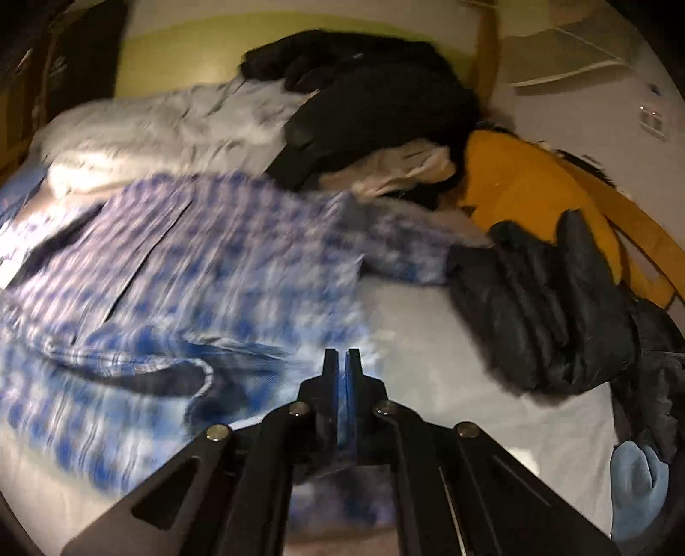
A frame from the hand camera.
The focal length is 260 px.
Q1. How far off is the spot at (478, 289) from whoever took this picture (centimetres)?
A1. 22.4 cm

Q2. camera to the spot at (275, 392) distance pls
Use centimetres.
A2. 18.1 cm

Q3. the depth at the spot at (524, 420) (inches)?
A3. 7.1 in

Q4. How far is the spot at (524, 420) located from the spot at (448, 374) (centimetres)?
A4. 9.8 cm

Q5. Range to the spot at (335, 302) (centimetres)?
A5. 26.0 cm

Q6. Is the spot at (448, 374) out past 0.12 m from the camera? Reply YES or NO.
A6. YES

